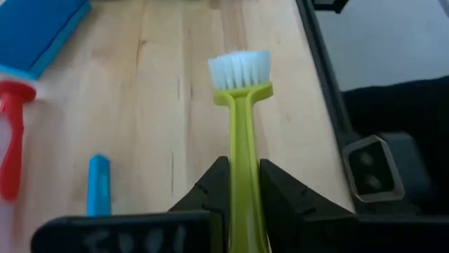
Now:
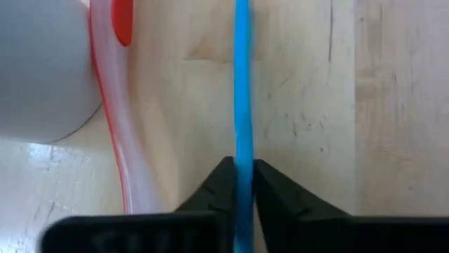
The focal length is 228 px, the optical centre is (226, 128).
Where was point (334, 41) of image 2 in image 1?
[173, 180]
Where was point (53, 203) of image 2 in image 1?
out of view
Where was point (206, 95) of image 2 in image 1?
hidden
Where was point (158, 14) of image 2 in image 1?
[47, 164]
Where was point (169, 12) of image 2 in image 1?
[56, 162]
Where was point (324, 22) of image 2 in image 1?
[167, 168]
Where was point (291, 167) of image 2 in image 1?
out of view
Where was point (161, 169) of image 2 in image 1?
out of view
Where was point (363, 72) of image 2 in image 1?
hidden
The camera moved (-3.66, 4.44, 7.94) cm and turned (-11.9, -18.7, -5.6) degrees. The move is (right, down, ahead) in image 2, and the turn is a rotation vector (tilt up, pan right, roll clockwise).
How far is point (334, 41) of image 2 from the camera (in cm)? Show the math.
Same point in image 1: (173, 180)
Lens distortion: small
With the camera's turn undone = (173, 180) rotated by (11.9, 18.7, 5.6) degrees = (247, 129)
Shift in y = 129 - 41 = 88 px
Pixels from centre = 129 - 128 = 1 px
Depth = (focal length · move down - pixels from centre · move ahead) / shift = (228 · 4.44 - 1 · 7.94) / 88 = (1012.32 - 7.94) / 88 = 1004.38 / 88 = 11.4 cm
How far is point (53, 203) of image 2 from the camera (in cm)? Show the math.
Same point in image 1: out of view, so can't triangulate
Depth ≈ 12.6 cm
